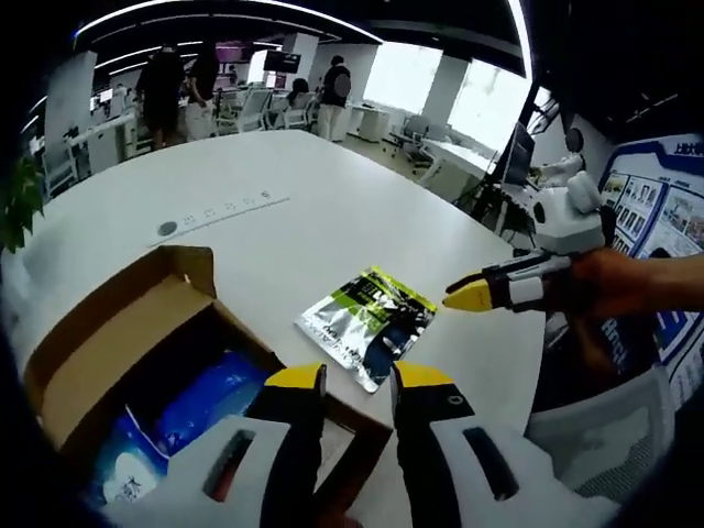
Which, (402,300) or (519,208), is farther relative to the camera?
(519,208)

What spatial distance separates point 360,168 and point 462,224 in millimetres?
350

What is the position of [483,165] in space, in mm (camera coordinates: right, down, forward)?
(1216, -958, 1926)

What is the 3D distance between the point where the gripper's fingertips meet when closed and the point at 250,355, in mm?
84

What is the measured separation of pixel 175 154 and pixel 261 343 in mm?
784

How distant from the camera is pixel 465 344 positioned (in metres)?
0.29

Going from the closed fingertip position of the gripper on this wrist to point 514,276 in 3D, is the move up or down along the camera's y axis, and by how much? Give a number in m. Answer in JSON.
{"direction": "up", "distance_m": 0.038}

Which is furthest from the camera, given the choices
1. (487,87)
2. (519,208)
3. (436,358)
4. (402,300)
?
(487,87)

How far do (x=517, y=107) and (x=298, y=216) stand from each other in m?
4.91

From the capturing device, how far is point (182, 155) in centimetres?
51.8

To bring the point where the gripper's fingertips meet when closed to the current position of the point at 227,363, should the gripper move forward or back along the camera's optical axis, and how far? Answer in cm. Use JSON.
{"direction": "forward", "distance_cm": 1.9}

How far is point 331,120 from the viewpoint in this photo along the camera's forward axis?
3.17 metres

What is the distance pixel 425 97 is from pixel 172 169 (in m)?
5.16

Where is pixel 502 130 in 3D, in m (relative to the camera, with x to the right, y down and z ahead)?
(2.729, -2.542, 3.329)

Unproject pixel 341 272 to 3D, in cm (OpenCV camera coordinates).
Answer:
(-2.7, 1.4, 33.1)

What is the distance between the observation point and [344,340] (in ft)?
0.82

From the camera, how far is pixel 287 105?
98.14 inches

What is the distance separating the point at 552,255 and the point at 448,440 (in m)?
0.21

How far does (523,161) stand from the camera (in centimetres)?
66.6

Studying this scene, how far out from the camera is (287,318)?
0.826 ft

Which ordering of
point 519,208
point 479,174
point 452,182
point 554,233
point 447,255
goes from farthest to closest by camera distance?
point 452,182 → point 479,174 → point 519,208 → point 447,255 → point 554,233

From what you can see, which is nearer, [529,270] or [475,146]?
[529,270]

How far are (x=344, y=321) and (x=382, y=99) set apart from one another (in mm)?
5781

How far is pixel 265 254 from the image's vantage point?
31.6 cm

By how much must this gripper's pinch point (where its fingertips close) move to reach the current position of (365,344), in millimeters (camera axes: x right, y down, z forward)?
(9, 43, 129)

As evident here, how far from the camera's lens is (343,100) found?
115.69 inches

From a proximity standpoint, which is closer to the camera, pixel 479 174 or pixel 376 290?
pixel 376 290
